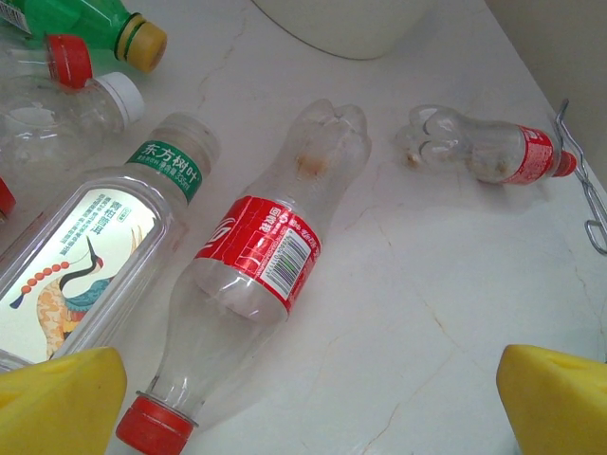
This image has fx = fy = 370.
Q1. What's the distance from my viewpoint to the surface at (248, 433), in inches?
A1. It's 8.2 inches away.

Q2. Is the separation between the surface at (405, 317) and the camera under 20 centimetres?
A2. no

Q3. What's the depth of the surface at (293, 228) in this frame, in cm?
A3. Around 20.1 centimetres.

